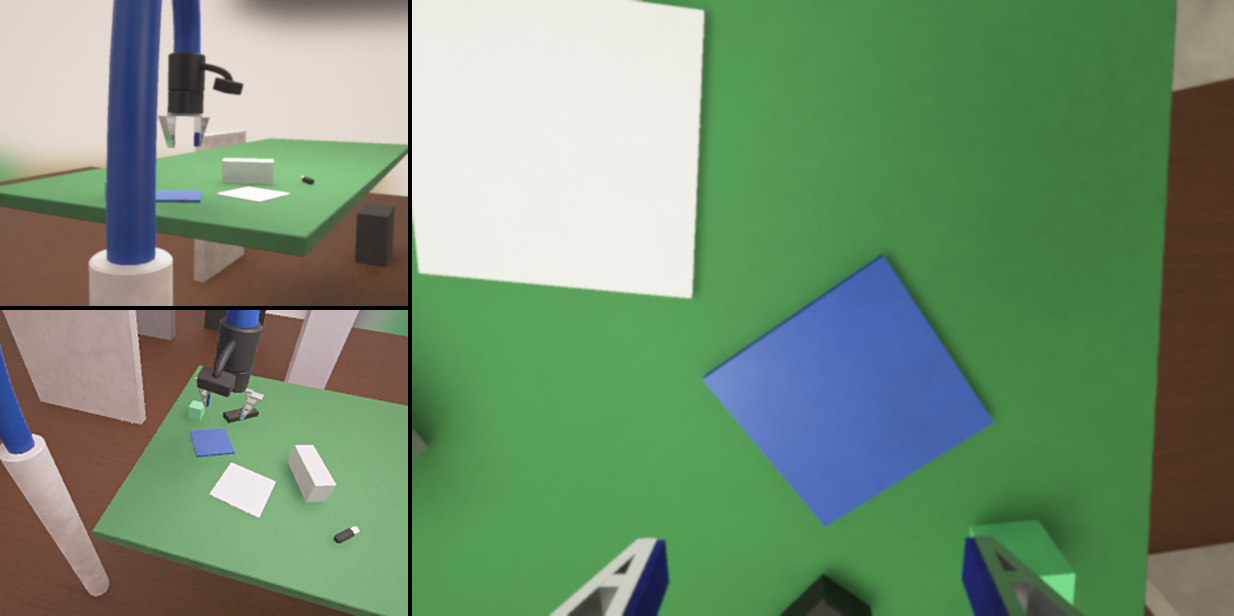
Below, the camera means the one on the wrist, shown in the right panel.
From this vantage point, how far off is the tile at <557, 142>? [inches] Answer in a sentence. The depth of the tile at <557, 142> is 7.4 in.
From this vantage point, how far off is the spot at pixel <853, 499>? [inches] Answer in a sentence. The depth of the spot at pixel <853, 499> is 9.1 in.
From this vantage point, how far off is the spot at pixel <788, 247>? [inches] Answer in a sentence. The depth of the spot at pixel <788, 247> is 8.1 in.
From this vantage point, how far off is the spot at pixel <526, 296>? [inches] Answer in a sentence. The depth of the spot at pixel <526, 296> is 8.1 in.
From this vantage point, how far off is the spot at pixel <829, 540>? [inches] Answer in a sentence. The depth of the spot at pixel <829, 540> is 9.6 in.
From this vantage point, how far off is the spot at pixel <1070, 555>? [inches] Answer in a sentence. The depth of the spot at pixel <1070, 555> is 10.0 in.
